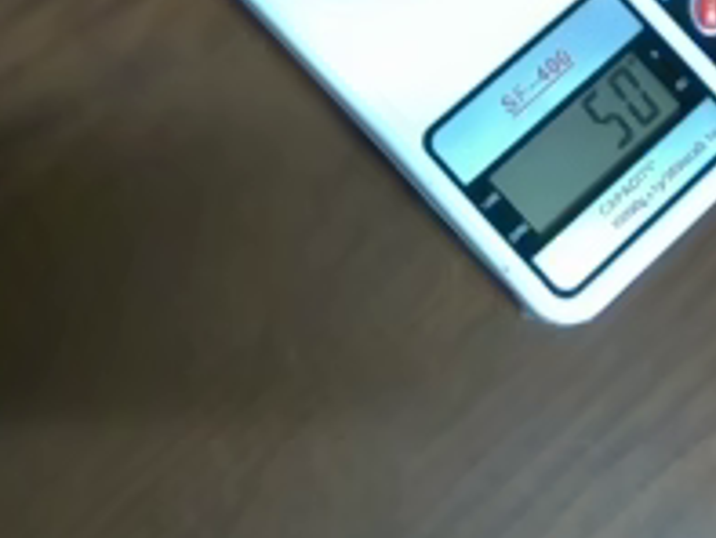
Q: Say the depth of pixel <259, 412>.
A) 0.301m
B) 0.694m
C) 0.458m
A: A
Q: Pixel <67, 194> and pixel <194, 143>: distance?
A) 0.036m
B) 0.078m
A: A
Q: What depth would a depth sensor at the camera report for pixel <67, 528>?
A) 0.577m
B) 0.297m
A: B
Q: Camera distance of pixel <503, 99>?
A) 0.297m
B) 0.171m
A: A
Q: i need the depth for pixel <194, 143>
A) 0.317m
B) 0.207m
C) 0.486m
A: A
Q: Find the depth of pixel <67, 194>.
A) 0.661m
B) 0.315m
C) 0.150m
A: B
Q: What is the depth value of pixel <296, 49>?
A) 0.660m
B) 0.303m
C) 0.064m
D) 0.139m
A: B
